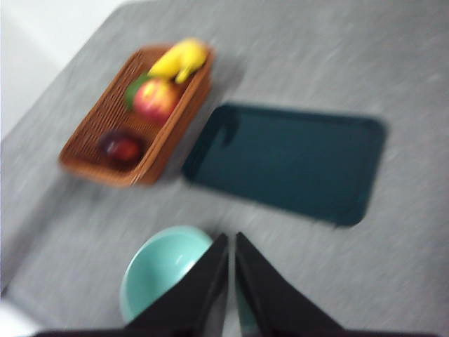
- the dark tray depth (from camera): 433 mm.
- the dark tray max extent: 268 mm.
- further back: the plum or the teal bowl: The plum.
